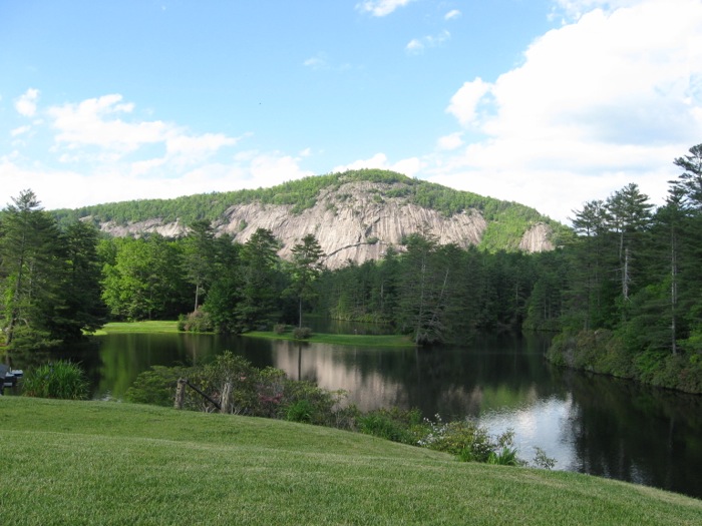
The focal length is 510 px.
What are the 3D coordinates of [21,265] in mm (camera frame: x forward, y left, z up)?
(34125, 22067, -134)

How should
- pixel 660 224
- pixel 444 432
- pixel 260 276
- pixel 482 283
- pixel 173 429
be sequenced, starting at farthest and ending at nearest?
pixel 482 283 > pixel 260 276 > pixel 660 224 > pixel 444 432 > pixel 173 429

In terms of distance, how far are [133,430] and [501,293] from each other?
74516 mm

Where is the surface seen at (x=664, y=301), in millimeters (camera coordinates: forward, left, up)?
(32812, -20185, -2454)

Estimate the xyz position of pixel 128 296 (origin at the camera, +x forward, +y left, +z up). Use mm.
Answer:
(63219, 27565, -4107)

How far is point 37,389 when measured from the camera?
1656 cm

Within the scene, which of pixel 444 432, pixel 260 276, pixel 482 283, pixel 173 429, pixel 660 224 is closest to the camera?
pixel 173 429

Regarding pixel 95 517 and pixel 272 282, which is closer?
pixel 95 517

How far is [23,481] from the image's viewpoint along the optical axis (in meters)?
5.40

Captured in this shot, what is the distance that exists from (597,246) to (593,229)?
283 cm

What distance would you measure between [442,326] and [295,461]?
47148 mm

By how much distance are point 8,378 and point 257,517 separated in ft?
65.8

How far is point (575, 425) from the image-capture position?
74.7ft

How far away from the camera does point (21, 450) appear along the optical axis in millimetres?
6672

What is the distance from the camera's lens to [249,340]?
51.1m

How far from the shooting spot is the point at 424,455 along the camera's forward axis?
11648mm

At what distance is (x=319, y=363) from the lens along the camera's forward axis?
37844 millimetres

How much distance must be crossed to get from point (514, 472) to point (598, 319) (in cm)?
3961

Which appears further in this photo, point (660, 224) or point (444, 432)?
point (660, 224)

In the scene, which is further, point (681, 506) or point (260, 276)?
point (260, 276)

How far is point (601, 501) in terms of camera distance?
6656 mm

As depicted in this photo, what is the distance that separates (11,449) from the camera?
6.66 metres

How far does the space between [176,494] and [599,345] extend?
41231mm
